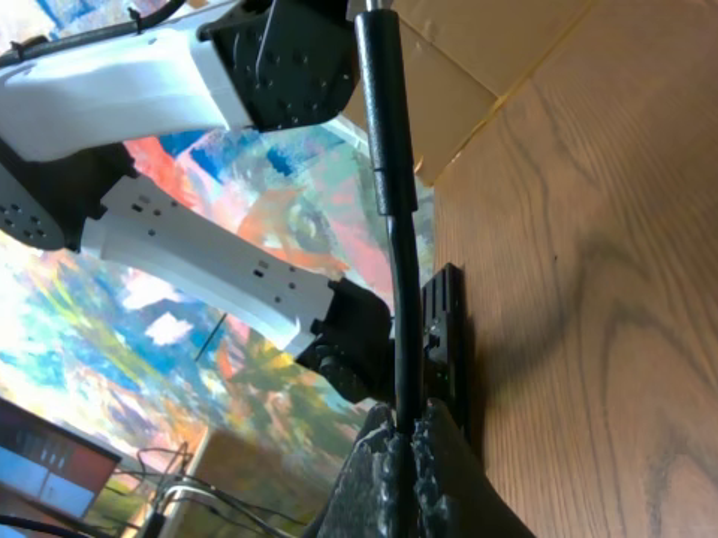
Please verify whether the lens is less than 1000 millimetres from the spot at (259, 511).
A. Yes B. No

B

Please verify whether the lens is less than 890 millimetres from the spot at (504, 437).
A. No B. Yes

B

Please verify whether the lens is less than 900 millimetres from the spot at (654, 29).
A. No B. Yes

B

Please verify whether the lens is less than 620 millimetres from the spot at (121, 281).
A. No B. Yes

A

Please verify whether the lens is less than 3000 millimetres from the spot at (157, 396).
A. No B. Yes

B

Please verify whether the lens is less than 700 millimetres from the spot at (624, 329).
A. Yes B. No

A

